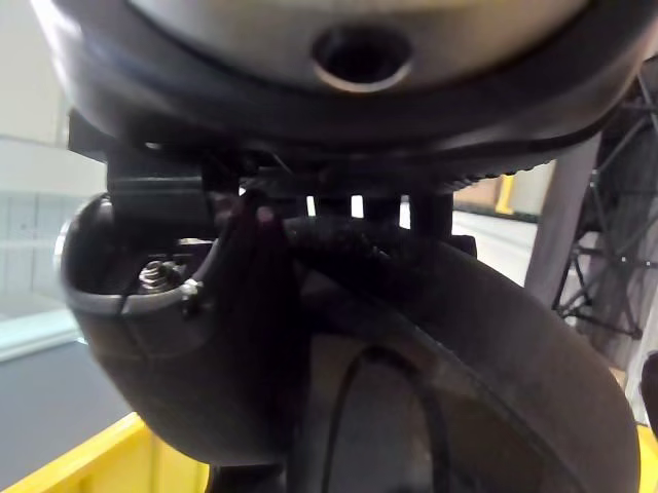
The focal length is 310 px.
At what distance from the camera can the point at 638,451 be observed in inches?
3.12

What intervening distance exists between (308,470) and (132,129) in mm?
81

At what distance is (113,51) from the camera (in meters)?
0.046

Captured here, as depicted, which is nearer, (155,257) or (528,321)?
(155,257)

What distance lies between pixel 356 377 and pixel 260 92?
66mm

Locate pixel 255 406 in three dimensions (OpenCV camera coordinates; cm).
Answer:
(-1.6, 3.2, 6.3)

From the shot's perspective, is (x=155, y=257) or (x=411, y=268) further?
(x=411, y=268)

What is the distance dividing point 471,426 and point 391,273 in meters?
0.040

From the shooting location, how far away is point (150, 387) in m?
0.056

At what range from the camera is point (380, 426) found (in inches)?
3.00

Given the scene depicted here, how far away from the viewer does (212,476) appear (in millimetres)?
94

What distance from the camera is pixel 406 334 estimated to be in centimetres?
7.7

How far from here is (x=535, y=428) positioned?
0.071m

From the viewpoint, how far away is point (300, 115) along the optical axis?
54mm

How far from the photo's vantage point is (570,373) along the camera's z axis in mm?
84

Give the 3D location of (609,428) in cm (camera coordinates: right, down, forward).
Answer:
(7.2, 4.7, 8.0)

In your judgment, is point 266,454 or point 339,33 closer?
point 339,33

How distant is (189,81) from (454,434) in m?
0.088

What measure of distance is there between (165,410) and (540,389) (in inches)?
3.34

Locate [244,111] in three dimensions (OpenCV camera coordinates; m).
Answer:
(-0.016, -0.024, 0.053)

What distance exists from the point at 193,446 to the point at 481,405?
0.063 metres
